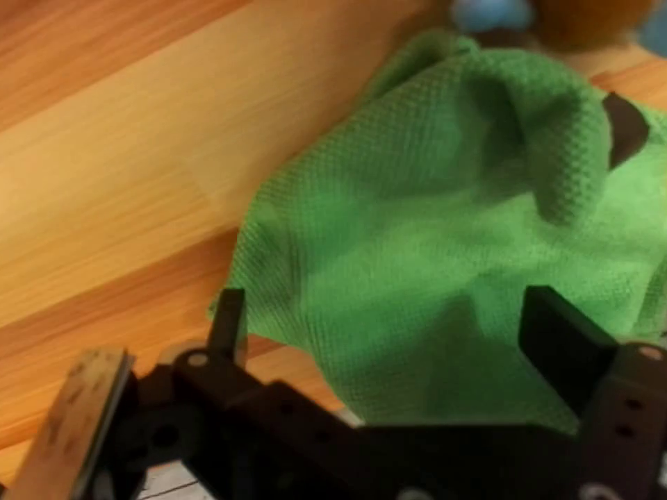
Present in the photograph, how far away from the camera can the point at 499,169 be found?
5.57 inches

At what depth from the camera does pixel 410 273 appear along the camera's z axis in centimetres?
16.3

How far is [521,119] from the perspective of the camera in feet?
0.41

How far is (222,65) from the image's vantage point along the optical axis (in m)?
0.14

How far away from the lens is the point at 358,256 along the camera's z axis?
159mm

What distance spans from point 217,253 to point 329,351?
52 millimetres

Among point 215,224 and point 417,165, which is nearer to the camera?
point 417,165

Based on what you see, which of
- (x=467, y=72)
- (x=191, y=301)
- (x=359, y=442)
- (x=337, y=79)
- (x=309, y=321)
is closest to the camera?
(x=359, y=442)

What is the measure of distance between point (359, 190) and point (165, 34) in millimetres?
67

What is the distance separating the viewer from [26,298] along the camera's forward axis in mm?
180

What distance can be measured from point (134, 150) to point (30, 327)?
9.0 centimetres

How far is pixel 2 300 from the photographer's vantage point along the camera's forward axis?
179 mm

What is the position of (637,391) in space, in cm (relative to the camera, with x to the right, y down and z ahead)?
(5.7, 2.7, 9.9)

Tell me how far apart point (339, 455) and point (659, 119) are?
0.465 feet

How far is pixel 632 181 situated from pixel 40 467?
172 millimetres

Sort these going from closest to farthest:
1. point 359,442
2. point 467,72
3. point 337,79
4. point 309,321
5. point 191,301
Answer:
1. point 359,442
2. point 467,72
3. point 337,79
4. point 309,321
5. point 191,301

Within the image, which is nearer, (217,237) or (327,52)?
(327,52)

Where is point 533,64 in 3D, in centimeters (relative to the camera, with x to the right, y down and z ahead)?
(4.5, -4.2, 11.8)

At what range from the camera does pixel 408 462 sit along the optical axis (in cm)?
7.7

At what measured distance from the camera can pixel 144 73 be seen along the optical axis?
5.41 inches

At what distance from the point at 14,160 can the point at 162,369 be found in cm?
8.5

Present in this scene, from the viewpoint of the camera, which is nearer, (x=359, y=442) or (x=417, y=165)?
(x=359, y=442)

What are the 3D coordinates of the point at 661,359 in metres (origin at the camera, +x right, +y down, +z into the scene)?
(0.073, 0.025, 0.119)
